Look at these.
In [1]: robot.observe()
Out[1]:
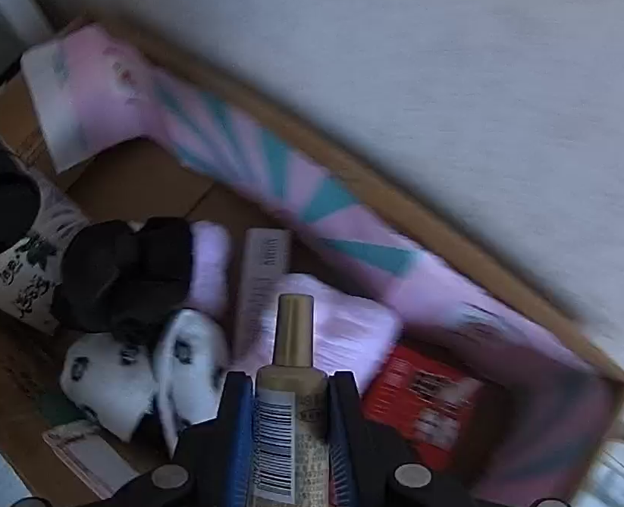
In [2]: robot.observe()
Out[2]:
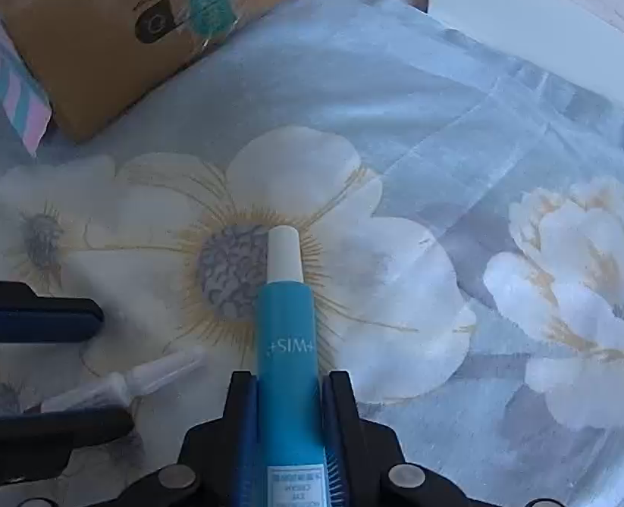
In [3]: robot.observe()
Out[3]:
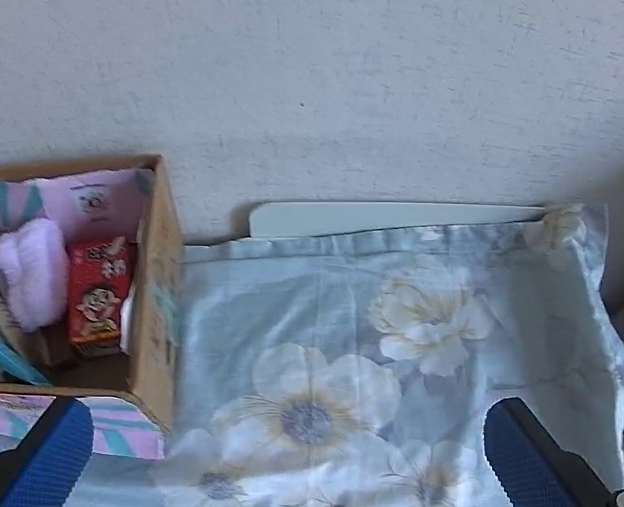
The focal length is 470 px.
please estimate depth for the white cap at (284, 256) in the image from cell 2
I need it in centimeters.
13cm.
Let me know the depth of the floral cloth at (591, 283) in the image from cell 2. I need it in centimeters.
12cm or so.
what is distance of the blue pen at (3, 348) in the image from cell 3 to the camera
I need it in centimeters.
23cm.
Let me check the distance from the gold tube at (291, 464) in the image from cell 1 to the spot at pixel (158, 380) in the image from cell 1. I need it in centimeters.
They're about 10cm apart.
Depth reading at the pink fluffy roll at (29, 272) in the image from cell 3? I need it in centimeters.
Estimated at 26cm.
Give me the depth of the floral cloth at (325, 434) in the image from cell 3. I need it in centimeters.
Maybe 27cm.
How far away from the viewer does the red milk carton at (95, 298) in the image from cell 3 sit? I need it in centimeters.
Around 27cm.
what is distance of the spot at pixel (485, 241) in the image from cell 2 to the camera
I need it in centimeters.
It's about 13cm away.
